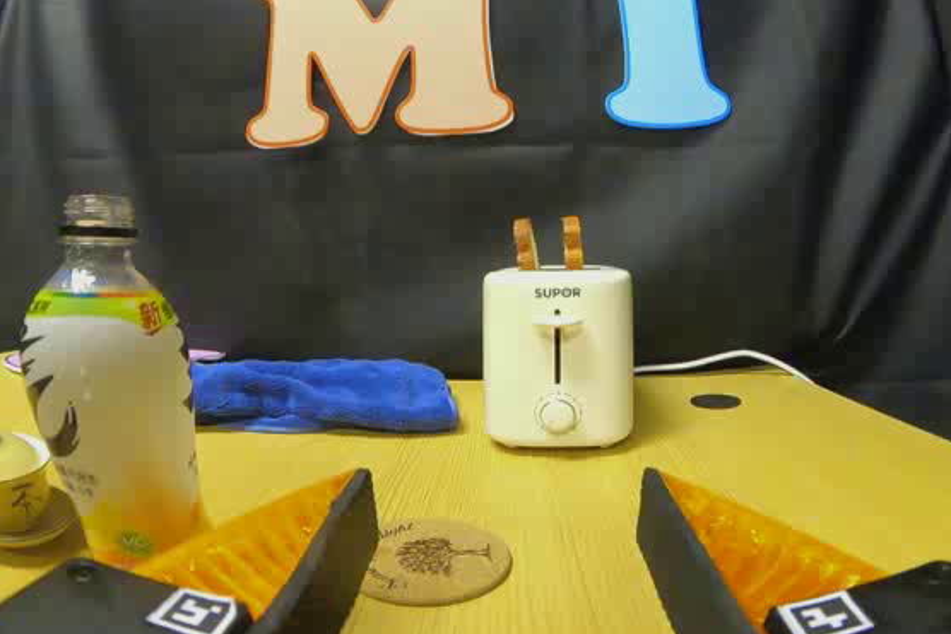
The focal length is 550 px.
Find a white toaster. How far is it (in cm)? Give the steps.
Location: (553, 308)
Opposite edges: (482, 358), (631, 355)
Size in pixels = sqrt((631 - 482)^2 + (358 - 355)^2) = 149 px
Physical size: about 13.4 cm
Distance = focal length * physical size / size in pixels = 550 * 13.4 / 149 = 49.5 cm
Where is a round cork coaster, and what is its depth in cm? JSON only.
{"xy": [438, 564], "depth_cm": 25.9}
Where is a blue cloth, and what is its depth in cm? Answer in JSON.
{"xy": [348, 393], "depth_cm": 53.6}
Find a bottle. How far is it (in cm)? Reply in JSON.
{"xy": [103, 354], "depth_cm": 13.8}
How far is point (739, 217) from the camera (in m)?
0.804
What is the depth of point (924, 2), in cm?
75.7
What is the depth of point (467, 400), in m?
0.652
